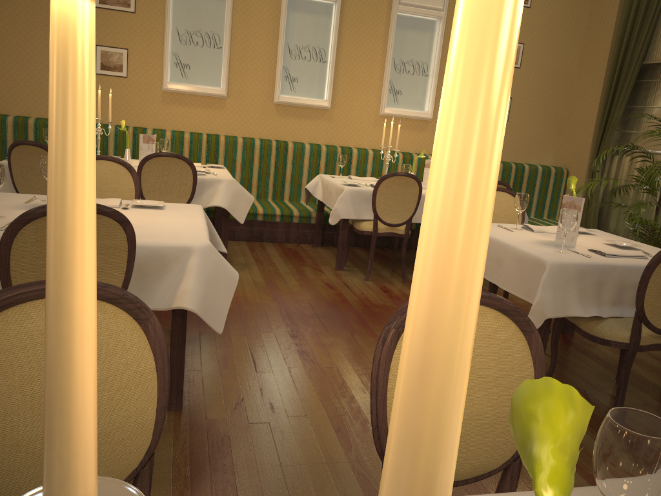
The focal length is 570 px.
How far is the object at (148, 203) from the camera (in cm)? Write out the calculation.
Edge pixels: (132, 203), (164, 204)
Physical size ≈ 17.2 cm
Size in pixels = √((164 - 132)² + (204 - 203)²) = 32 px
Distance from the camera = focal length × physical size / size in pixels = 570 × 17.2 / 32 = 306.4 cm
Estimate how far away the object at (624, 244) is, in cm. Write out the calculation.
Edge pixels: (603, 243), (640, 247)
Physical size ≈ 21.5 cm
Size in pixels = √((640 - 603)² + (247 - 243)²) = 37 px
Distance from the camera = focal length × physical size / size in pixels = 570 × 21.5 / 37 = 331.2 cm
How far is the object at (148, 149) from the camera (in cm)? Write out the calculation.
Edge pixels: (142, 133), (140, 162)
Physical size ≈ 24.3 cm
Size in pixels = √((142 - 140)² + (162 - 133)²) = 29 px
Distance from the camera = focal length × physical size / size in pixels = 570 × 24.3 / 29 = 477.6 cm
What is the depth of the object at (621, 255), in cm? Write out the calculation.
Edge pixels: (588, 250), (647, 257)
Physical size ≈ 31.8 cm
Size in pixels = √((647 - 588)² + (257 - 250)²) = 59 px
Distance from the camera = focal length × physical size / size in pixels = 570 × 31.8 / 59 = 307.2 cm
